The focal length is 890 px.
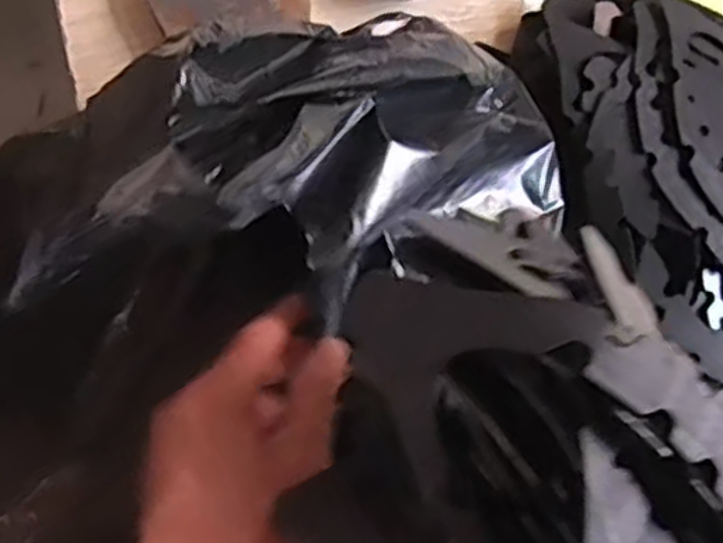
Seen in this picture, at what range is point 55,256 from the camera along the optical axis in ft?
1.260

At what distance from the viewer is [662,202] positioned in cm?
57.0

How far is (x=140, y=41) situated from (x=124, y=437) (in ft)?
1.023

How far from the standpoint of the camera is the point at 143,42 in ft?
2.039

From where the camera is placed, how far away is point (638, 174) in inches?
22.52

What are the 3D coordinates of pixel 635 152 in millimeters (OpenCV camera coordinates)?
(173, -76, 576)

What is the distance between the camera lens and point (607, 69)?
0.587m

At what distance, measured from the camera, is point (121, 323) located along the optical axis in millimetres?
437

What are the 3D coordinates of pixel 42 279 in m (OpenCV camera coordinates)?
(-0.139, 0.004, 0.380)

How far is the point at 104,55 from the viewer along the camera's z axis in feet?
2.043

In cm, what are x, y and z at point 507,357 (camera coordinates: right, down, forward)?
(4.1, 2.4, 25.4)

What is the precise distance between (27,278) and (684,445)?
0.868 ft

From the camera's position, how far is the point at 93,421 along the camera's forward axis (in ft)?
1.380

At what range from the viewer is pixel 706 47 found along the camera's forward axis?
60.7cm

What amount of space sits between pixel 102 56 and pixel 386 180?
1.045 ft

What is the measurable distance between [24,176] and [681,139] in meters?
0.404

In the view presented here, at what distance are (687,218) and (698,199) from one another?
0.044 ft
